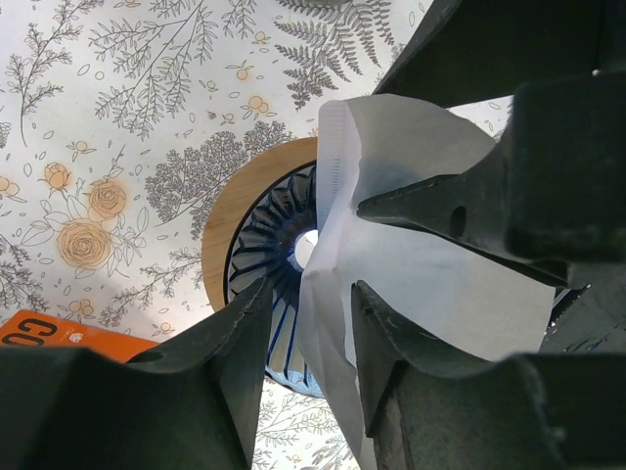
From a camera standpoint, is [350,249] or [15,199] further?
[15,199]

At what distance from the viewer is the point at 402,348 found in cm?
8.1

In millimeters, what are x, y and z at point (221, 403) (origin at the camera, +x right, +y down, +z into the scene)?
(-17, 31, 71)

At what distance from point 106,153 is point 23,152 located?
5.7 cm

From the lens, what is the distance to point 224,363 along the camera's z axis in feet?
0.238

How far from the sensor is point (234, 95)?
31.0cm

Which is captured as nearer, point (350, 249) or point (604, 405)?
point (604, 405)

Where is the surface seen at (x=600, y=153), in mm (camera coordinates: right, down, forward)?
(34, -10, 45)

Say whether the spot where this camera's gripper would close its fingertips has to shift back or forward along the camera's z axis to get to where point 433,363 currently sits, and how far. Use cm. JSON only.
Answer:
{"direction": "back", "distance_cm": 7.9}

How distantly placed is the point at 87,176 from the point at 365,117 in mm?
250

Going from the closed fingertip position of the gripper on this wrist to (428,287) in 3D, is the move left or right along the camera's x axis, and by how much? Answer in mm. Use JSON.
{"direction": "right", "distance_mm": 49}

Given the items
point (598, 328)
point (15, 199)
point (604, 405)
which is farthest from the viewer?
point (598, 328)

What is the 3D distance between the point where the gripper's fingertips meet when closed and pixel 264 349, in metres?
0.031

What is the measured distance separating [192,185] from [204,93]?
7.5 cm

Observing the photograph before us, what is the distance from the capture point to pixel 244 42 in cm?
30.6

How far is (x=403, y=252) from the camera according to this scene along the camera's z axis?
0.519 ft

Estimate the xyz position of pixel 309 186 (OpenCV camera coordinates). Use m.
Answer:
(-0.002, -0.025, 0.183)

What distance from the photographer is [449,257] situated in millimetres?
157

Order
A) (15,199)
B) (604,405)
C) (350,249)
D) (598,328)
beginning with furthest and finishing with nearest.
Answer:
(598,328)
(15,199)
(350,249)
(604,405)

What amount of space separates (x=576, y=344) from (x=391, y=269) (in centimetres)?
38.1

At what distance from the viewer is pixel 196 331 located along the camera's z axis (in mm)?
92

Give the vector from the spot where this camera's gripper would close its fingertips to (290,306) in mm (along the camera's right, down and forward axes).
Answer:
(-10, 13, 33)

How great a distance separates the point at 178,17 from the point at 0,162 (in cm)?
17.3

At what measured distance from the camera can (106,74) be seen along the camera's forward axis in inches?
11.39

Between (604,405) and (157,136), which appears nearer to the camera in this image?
(604,405)

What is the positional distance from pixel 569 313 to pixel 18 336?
511 millimetres

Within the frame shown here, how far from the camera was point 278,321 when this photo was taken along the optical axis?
0.179 m
